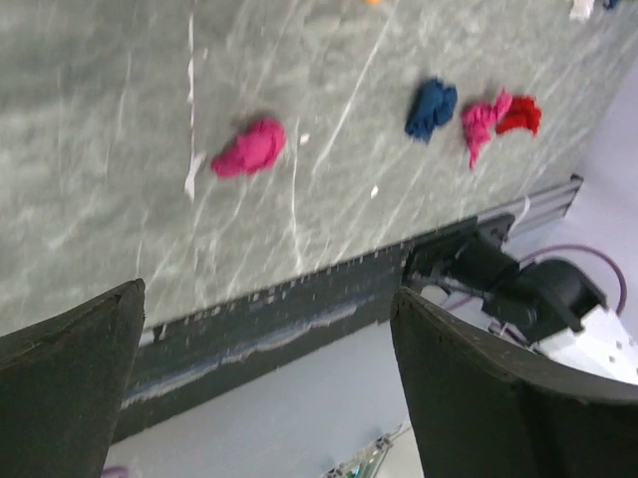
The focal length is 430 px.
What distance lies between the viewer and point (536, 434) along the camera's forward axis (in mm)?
63

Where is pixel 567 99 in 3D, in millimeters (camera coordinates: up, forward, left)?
(162, 519, -286)

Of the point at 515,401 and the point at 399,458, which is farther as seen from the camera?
the point at 399,458

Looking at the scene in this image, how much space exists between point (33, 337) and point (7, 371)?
0.018 meters

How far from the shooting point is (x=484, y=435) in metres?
0.079

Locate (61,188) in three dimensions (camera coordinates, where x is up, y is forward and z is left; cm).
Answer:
(2.7, 21.9, 13.8)

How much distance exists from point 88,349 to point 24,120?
14.6 centimetres

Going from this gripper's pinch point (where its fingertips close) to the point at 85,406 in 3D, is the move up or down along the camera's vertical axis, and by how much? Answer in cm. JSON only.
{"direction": "down", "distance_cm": 2.4}

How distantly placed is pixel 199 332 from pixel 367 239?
0.181 meters

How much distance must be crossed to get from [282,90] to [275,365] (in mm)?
283

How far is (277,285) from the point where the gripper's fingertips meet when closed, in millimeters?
231

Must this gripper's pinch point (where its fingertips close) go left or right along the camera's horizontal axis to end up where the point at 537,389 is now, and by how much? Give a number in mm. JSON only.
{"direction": "right", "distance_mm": 51}

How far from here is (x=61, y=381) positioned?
9.1 centimetres

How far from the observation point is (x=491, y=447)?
0.250 ft

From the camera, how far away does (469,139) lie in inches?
16.61

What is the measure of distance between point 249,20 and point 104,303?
0.184 m

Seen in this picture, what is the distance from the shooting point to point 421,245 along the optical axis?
0.493 meters

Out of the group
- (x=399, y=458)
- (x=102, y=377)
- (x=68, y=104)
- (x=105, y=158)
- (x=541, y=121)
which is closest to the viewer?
(x=102, y=377)

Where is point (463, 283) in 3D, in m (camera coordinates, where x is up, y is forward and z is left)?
(-0.053, 0.532, -0.172)

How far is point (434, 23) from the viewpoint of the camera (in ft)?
1.052

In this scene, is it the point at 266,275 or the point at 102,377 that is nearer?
the point at 102,377

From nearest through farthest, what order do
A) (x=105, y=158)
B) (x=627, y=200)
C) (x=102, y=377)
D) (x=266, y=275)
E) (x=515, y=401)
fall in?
(x=515, y=401) → (x=102, y=377) → (x=105, y=158) → (x=266, y=275) → (x=627, y=200)

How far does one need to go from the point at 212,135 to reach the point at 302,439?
492 millimetres

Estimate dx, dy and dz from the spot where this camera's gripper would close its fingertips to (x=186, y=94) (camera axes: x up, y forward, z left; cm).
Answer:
(9.9, 8.6, 5.5)

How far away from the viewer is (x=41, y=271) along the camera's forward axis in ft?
0.774

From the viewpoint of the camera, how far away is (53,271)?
0.789 ft

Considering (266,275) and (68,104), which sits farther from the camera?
(266,275)
